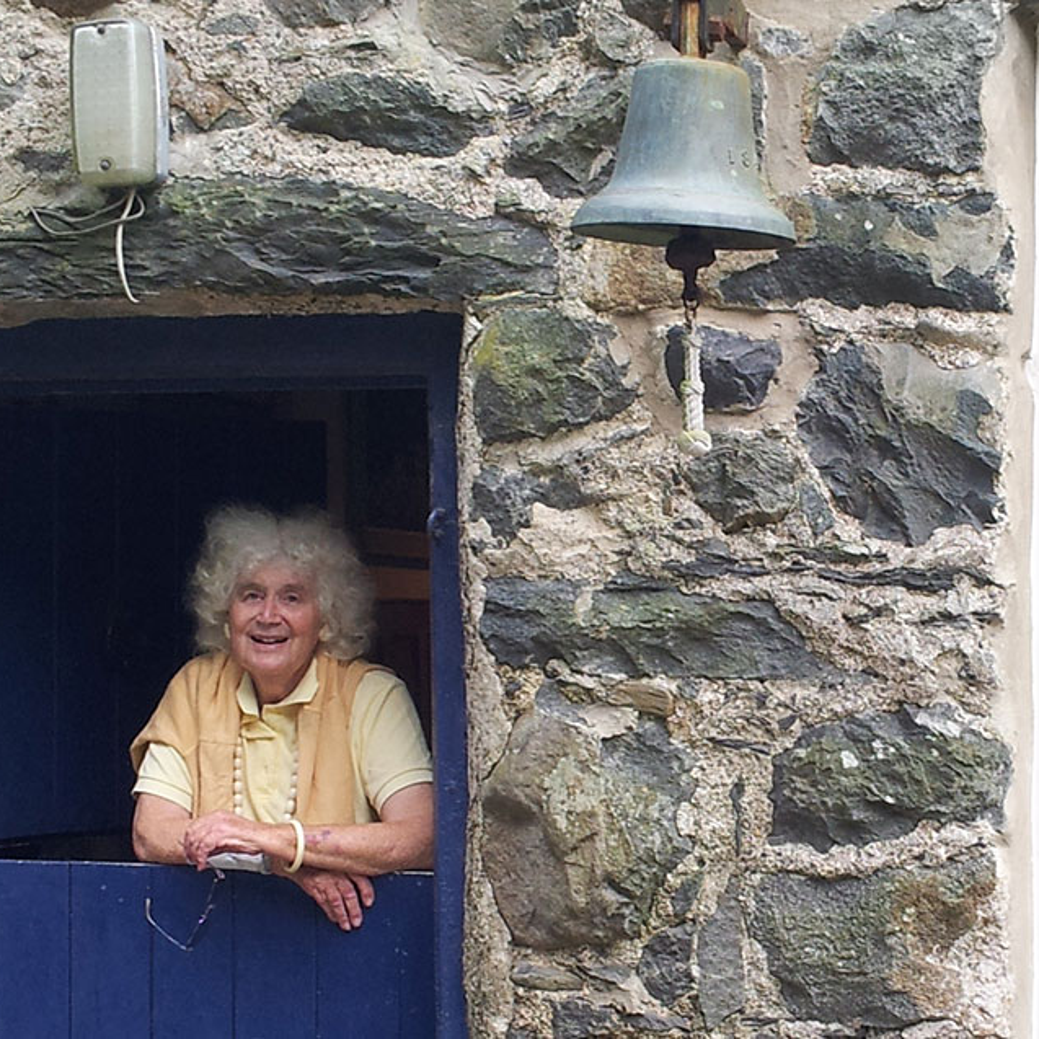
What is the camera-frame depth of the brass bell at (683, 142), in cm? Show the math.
Edge pixels: (570, 224), (794, 224)
Physical size parallel to the image plane ≈ 28.1 cm
Apparent size = 794 - 570 = 224 px
Focal length ≈ 2130 px
Distance = focal length * physical size / apparent size = 2130 * 28.1 / 224 = 267.2 cm
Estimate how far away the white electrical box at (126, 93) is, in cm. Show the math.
Edge pixels: (116, 19), (122, 188)
Physical size parallel to the image plane ≈ 24.1 cm
Apparent size = sqrt((122 - 116)^2 + (188 - 19)^2) = 169 px
Distance = focal length * physical size / apparent size = 2130 * 24.1 / 169 = 303.7 cm
